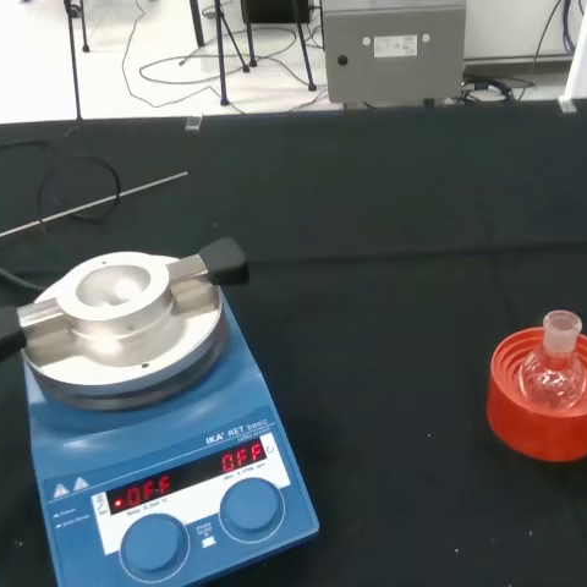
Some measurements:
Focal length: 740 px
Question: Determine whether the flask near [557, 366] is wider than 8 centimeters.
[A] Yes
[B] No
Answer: B

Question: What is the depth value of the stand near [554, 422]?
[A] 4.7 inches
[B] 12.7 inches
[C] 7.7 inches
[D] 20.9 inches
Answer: D

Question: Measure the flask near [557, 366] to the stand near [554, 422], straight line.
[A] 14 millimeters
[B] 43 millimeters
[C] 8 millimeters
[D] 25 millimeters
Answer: B

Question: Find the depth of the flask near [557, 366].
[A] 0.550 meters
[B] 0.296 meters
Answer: A

